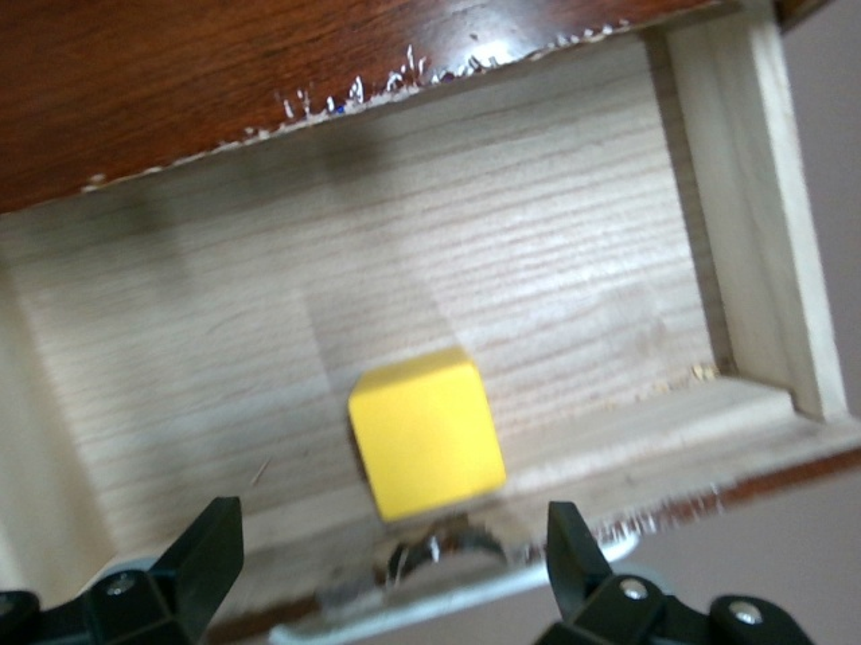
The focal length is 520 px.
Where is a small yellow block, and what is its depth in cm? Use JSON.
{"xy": [420, 410], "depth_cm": 19.1}
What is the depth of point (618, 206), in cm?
23.3
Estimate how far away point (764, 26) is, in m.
0.180
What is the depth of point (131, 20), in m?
0.134
